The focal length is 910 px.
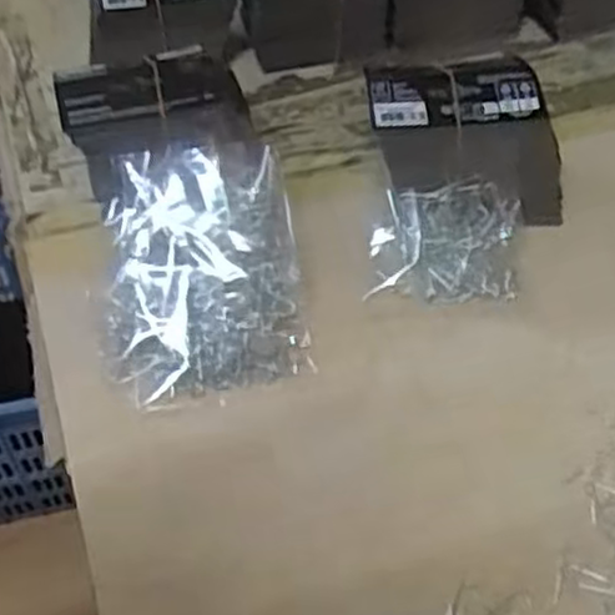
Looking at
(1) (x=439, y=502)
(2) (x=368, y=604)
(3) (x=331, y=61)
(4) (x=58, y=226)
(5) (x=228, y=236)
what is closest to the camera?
(2) (x=368, y=604)

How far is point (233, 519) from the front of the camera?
1.361 ft

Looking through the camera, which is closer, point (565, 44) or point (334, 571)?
point (334, 571)

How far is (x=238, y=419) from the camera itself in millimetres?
458

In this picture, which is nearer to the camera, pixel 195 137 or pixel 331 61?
pixel 195 137

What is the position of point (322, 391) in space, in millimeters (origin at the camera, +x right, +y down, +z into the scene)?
(8, 44, 473)

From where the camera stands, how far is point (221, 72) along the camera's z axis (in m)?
0.547

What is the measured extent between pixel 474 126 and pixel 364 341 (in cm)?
13.8

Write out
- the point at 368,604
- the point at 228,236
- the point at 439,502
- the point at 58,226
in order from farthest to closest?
the point at 58,226, the point at 228,236, the point at 439,502, the point at 368,604

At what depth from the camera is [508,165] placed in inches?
20.53

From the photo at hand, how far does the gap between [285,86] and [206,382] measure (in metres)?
0.286

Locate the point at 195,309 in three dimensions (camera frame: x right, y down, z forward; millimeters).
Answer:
(-60, 1, 486)

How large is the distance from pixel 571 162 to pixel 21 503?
845 millimetres

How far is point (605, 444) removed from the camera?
0.438 metres

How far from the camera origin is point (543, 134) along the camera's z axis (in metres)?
0.524

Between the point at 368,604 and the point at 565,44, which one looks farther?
the point at 565,44

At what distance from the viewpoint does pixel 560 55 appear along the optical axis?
694 mm

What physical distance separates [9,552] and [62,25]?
2.358 ft

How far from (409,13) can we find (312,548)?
17.15 inches

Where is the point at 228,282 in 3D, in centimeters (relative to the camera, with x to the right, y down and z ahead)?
(-4.3, -1.3, 49.0)

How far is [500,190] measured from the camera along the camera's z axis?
524mm

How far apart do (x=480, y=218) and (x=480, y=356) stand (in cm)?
8.9

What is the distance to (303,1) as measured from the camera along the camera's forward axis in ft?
2.121
